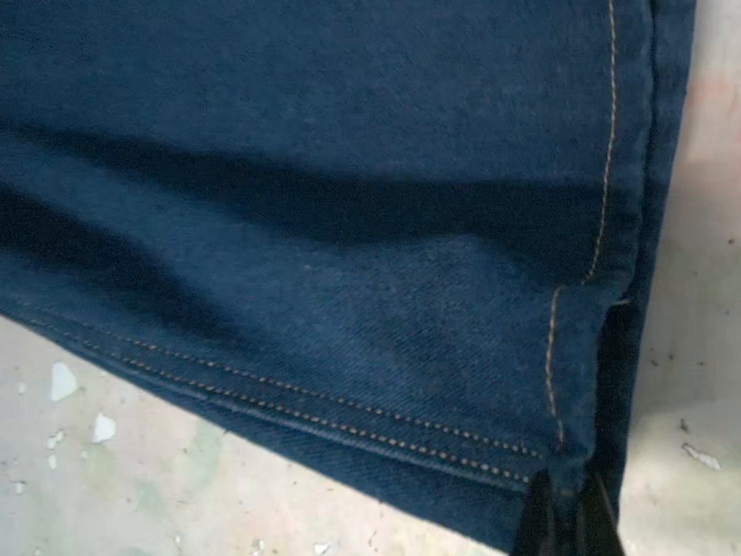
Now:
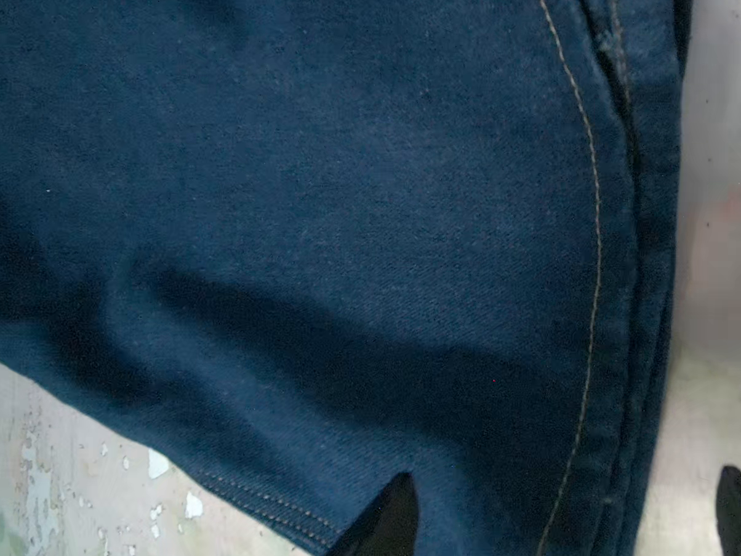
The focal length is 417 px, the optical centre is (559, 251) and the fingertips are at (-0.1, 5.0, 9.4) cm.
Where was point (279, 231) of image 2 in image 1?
[258, 112]
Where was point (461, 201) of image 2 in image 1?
[464, 63]
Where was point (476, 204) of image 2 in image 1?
[481, 66]
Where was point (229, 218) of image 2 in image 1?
[199, 101]
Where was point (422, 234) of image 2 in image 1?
[423, 106]
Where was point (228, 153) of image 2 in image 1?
[199, 27]
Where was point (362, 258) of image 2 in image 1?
[356, 134]
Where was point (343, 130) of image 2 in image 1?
out of view
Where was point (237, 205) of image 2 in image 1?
[208, 87]
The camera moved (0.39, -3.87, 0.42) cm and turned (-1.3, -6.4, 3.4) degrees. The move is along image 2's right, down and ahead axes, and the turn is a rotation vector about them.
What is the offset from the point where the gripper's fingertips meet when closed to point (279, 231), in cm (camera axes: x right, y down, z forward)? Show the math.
Match in image 1: (258, 112)
Lens distortion: small
Corrected for the turn = (258, 112) rotated by (1.3, 6.4, -3.4) degrees = (315, 127)
Shift in y = 127 - 231 = -104 px
Pixels from centre = 127 - 251 = -124 px
Depth = (focal length · move down - pixels from centre · move ahead) / shift = (417 · (-3.87) - (-124) · 0.42) / (-104) = (-1613.79 - (-52.08)) / (-104) = -1561.71 / (-104) = 15.0 cm
Right of the camera = (x - centre x) · depth / focal length = (279 - 559) · 15.0 / 417 = -10.1 cm
Down from the camera = (y - centre y) · depth / focal length = (231 - 251) · 15.0 / 417 = -0.7 cm
From the fingertips = (right, down, depth) - fingertips = (-10.1, -0.7, 15.0) - (-0.1, 5.0, 9.4) = (-10.0, -5.7, 5.6) cm
Between the fingers? no
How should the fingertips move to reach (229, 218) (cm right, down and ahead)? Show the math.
Match in image 1: (199, 101)
Lens distortion: small, but non-square pixels can throw off triangulation
Estimated depth ≈ 16.4 cm
Right of the camera ≈ -13.1 cm
Down from the camera ≈ -1.2 cm
From the fingertips = (right, down, depth) - fingertips = (-13.1, -1.2, 16.4) - (-0.1, 5.0, 9.4) = (-13.0, -6.2, 7.0) cm
Between the fingers? no
